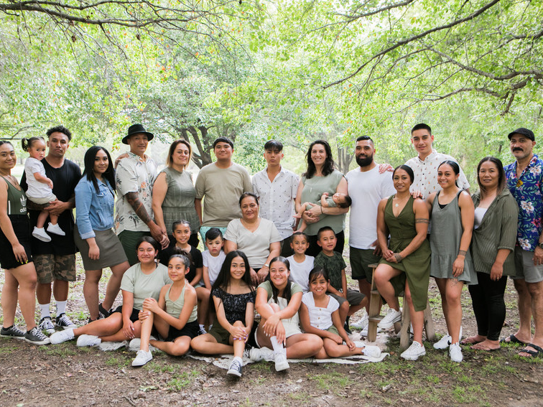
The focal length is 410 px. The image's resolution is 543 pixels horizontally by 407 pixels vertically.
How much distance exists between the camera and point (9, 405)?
2987 mm

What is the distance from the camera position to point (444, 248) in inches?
156

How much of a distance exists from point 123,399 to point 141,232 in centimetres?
182

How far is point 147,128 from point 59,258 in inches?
387

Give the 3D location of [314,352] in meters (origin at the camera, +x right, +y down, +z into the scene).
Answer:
(0.40, 1.40, 3.81)

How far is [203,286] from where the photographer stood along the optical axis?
4.38 m

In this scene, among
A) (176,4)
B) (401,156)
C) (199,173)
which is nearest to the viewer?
(199,173)

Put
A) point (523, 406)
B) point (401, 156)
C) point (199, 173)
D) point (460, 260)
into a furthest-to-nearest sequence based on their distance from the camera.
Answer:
point (401, 156)
point (199, 173)
point (460, 260)
point (523, 406)

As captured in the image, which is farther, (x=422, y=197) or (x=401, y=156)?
(x=401, y=156)

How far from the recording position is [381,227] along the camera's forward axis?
14.0 ft

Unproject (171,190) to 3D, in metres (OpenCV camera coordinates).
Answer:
(-1.12, -0.14, 4.52)

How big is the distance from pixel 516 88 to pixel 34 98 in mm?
9635

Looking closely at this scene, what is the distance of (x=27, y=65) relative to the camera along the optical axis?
8.04 meters

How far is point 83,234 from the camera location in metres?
4.14

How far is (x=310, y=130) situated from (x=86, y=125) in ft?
25.2

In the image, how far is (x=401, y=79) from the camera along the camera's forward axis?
31.4 ft

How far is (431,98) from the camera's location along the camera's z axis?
9.98m

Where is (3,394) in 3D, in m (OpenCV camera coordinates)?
(-2.10, 1.50, 3.14)

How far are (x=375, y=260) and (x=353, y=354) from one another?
3.42 feet

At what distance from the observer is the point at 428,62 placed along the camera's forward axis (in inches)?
332

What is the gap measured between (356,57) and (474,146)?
1239 centimetres

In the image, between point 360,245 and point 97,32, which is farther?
point 97,32

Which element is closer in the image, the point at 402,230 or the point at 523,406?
the point at 523,406
